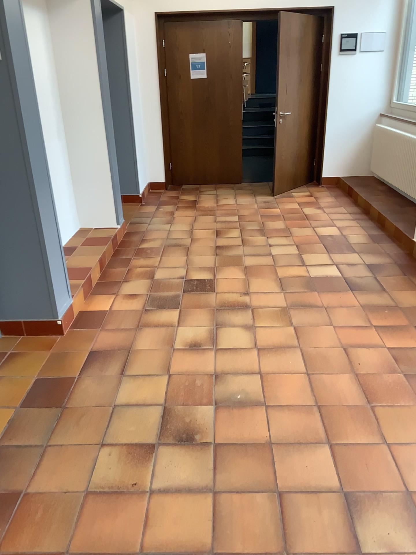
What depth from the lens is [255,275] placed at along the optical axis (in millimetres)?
3682

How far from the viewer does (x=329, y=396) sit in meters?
2.29

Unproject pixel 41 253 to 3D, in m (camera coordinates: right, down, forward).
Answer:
(-0.98, -0.11, 2.74)

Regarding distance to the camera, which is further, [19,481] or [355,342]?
[355,342]

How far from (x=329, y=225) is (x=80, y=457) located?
11.7ft

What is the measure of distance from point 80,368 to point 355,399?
147 centimetres

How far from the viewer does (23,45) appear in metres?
2.44

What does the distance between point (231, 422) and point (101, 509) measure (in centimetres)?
68

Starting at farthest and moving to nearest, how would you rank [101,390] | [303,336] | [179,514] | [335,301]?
[335,301] > [303,336] > [101,390] > [179,514]

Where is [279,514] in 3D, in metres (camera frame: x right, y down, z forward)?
(0.27, 0.89, 1.70)

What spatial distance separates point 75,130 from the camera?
428 centimetres

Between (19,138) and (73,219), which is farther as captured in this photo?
(73,219)

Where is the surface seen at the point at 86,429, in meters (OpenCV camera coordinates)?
(-0.55, 0.73, 2.12)

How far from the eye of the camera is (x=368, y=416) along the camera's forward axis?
2.15 m

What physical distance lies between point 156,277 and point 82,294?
605mm

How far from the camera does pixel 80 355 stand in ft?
8.85

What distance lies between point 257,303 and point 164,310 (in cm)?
65

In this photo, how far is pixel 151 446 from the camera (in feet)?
6.61

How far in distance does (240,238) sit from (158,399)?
2.45 meters

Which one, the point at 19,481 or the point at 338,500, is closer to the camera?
the point at 338,500

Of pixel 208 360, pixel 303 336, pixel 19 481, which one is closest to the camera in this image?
pixel 19 481

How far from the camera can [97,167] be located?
4.42 m

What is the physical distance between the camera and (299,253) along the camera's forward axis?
408cm
